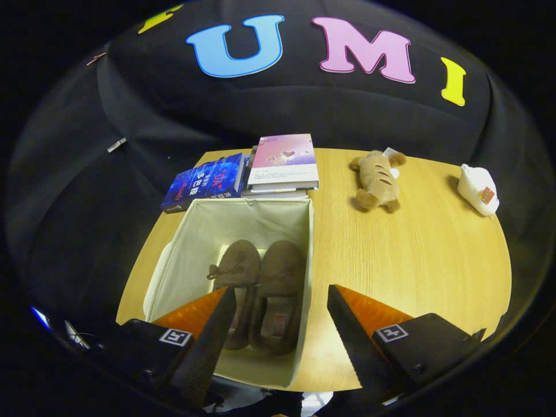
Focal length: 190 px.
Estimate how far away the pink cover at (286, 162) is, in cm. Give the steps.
Physical size ≈ 16.1 cm
Edges: (250, 165), (316, 161)
Size in pixels = √((316 - 250)² + (165 - 161)²) = 66 px
Distance from the camera = focal length × physical size / size in pixels = 190 × 16.1 / 66 = 46.3 cm
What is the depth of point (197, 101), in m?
0.555
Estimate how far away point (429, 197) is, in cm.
43.9
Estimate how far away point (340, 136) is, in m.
0.641
